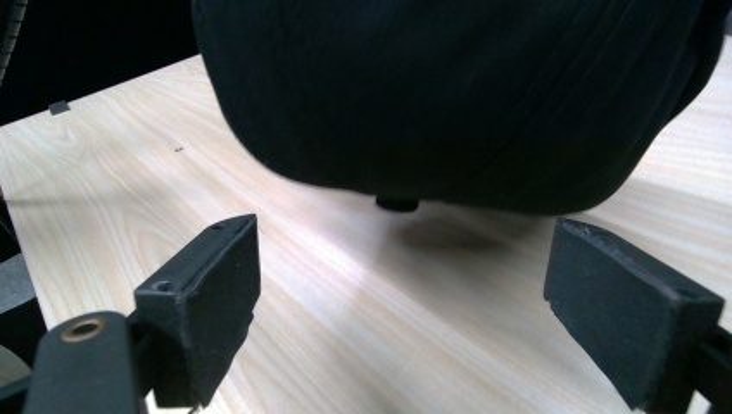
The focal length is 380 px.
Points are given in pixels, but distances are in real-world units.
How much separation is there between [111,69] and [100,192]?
0.964 m

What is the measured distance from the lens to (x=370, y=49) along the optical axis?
0.110 m

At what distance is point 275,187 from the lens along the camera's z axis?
11.30 inches

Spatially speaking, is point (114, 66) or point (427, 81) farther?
point (114, 66)

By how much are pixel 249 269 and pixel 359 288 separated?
0.123 metres

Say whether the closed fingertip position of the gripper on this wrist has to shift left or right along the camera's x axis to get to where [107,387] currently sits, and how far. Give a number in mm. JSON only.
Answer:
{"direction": "left", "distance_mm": 41}

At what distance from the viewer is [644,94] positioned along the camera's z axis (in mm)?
115

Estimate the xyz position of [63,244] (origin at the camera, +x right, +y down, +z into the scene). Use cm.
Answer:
(-22.4, 2.7, 27.6)

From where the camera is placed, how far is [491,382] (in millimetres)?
155

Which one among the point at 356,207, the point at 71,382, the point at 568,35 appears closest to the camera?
the point at 71,382

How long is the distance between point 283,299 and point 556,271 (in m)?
0.150

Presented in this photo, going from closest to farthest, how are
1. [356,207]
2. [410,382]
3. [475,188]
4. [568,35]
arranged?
[568,35]
[475,188]
[410,382]
[356,207]

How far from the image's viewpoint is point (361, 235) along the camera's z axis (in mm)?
232

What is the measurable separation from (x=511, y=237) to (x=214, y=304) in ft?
0.590

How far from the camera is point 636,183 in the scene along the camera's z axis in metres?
0.227

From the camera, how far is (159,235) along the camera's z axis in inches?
10.47

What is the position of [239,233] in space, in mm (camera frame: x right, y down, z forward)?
(-27, 6, 81)

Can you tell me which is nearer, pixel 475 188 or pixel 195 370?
pixel 195 370

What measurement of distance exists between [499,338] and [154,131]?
400mm

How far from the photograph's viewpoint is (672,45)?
0.359 ft

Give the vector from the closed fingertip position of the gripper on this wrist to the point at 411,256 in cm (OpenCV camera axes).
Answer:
(1.8, 1.9, 10.1)

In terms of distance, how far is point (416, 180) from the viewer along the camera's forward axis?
13.8 cm

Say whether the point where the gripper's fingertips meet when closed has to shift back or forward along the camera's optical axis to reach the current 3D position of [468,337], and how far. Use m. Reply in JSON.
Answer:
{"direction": "forward", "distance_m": 0.058}

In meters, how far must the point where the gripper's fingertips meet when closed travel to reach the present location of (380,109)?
0.041

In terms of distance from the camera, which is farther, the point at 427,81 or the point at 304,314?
the point at 304,314

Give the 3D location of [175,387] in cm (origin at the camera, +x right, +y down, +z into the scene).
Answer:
(-3.3, 3.1, 6.5)
